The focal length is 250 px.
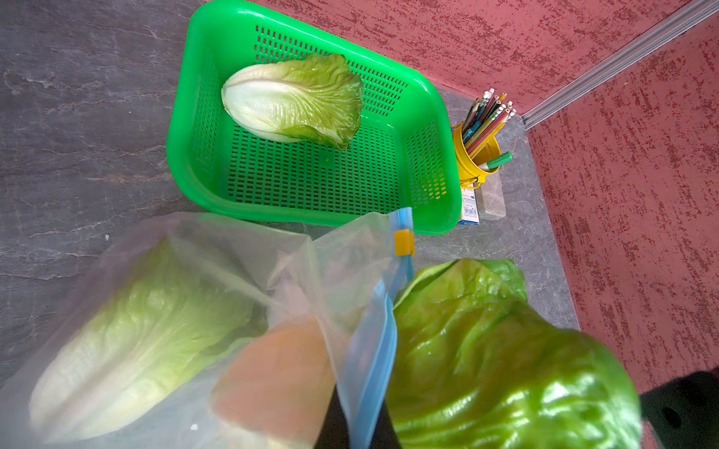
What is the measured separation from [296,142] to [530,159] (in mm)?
657

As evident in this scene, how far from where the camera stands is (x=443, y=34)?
1.699 ft

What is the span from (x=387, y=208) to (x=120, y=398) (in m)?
0.37

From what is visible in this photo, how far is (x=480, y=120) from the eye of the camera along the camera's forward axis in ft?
1.25

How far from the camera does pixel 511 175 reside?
0.64 m

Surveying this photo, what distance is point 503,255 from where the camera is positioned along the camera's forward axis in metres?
0.55

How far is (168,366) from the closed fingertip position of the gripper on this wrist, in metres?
0.19

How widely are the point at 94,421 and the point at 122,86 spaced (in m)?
0.34

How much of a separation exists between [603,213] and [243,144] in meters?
0.83

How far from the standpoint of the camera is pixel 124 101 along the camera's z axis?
1.034 feet

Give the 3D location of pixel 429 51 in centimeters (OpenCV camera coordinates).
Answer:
(16.0, -35.2, 55.2)

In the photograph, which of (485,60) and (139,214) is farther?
(485,60)

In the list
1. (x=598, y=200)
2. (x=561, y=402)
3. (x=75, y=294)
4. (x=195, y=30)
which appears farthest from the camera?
(x=598, y=200)

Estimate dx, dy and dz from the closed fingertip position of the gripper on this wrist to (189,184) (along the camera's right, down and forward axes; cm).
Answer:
(-15.6, -8.4, 14.0)

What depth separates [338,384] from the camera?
0.08 metres

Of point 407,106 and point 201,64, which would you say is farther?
point 407,106

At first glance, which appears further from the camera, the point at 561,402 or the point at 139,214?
the point at 139,214

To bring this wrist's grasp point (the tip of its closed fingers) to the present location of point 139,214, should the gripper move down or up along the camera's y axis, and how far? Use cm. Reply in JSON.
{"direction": "up", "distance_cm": 5.9}

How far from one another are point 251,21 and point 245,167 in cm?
17.3

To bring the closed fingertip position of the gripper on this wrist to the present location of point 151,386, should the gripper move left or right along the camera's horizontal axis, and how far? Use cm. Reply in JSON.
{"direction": "left", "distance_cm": 15.9}

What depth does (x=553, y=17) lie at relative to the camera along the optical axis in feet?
1.65

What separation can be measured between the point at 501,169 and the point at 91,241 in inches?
29.67

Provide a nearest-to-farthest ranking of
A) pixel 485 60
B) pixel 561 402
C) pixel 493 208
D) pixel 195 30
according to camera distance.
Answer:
pixel 561 402 → pixel 195 30 → pixel 493 208 → pixel 485 60

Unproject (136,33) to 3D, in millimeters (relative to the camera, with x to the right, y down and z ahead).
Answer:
(-301, -243, 344)

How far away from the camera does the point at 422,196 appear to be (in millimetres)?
438

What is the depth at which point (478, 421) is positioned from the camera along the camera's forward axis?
80mm

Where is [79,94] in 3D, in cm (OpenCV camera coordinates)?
(-32.8, -14.2, 29.8)
